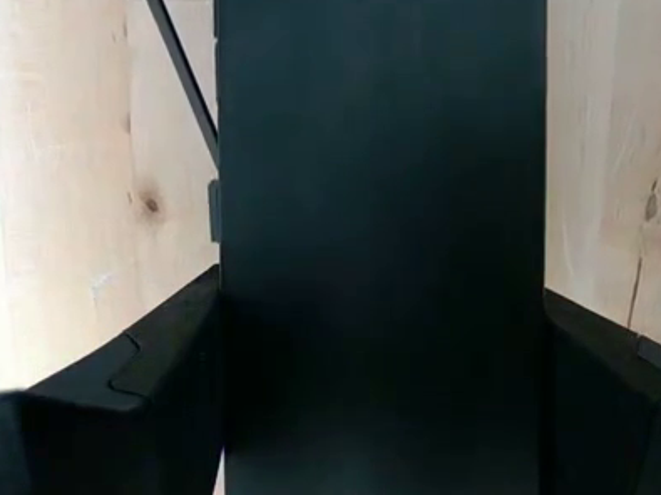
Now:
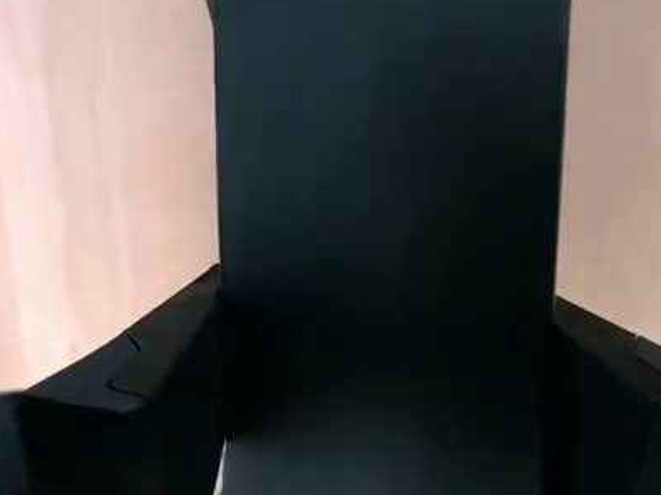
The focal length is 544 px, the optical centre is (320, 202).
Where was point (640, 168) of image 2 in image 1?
hidden
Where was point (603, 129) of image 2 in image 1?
hidden
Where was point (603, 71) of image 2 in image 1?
hidden
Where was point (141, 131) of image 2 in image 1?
[19, 204]
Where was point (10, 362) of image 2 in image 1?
out of view
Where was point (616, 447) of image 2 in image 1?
on the gripper
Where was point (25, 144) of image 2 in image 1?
out of view
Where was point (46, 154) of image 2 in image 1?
out of view
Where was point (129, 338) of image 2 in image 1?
on the gripper
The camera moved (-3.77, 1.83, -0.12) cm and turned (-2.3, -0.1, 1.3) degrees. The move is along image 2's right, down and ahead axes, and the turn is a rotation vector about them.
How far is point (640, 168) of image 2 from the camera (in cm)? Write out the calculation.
Same point in image 1: hidden, so can't triangulate
Estimated depth ≈ 15.5 cm
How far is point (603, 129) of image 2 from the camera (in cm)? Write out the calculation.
Same point in image 1: hidden, so can't triangulate
Estimated depth ≈ 15.4 cm
